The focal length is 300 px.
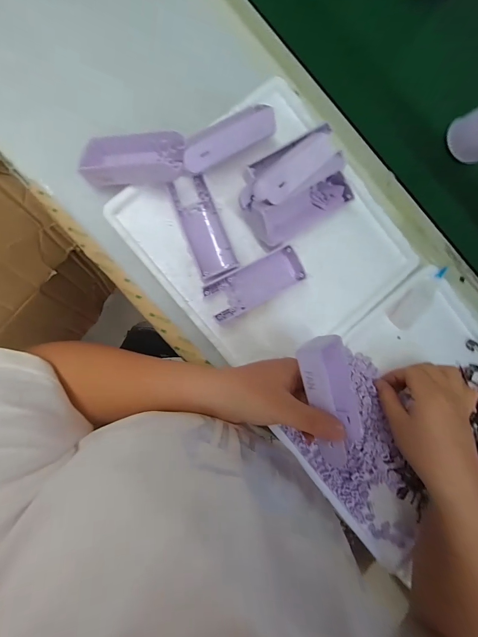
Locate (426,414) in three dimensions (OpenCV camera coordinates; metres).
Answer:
(0.173, 0.089, 0.272)

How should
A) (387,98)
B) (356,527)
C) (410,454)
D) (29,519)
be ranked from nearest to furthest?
(29,519) → (410,454) → (356,527) → (387,98)

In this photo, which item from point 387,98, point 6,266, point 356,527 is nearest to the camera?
point 356,527

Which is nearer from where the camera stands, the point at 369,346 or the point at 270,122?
the point at 270,122

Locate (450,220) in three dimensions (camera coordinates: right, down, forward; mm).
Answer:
(297, -138, 414)

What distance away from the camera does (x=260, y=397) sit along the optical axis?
0.255m

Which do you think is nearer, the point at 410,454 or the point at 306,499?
the point at 306,499

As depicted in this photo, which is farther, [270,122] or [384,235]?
[384,235]

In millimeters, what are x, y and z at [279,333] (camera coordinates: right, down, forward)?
(46, 17, 332)

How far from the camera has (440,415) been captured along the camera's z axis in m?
0.265

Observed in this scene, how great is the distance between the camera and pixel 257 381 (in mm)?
260

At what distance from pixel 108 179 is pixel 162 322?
15.9 cm

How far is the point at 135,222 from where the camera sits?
0.321 metres

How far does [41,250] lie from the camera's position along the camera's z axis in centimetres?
41.4

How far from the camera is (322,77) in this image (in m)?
0.473

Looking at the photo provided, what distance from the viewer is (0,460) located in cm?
16.7

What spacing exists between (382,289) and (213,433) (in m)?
0.251

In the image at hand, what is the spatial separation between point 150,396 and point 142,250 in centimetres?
15.7

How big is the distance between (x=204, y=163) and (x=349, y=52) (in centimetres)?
35.4

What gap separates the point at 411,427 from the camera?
283 millimetres

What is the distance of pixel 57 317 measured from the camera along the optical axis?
523 mm

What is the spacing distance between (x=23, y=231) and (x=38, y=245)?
26mm

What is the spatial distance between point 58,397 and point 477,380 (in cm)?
44.9
